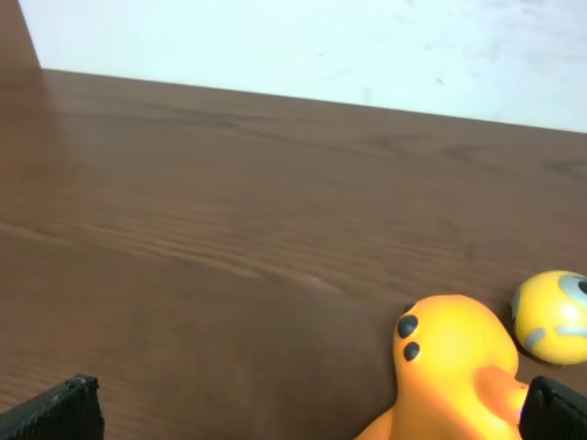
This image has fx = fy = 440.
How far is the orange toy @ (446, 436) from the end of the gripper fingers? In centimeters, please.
12.1cm in a straight line.
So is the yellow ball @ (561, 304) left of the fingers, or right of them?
That's right.
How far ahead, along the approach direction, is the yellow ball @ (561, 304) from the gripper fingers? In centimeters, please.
Roughly 14.4cm ahead of the tips.
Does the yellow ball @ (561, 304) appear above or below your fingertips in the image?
The yellow ball @ (561, 304) appears above the fingertips in the image.
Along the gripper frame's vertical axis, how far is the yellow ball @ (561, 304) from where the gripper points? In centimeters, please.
The gripper should go 7.0cm down.
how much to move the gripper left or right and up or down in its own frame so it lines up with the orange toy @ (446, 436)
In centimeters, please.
The gripper should go 6.1cm right and 8.4cm down.
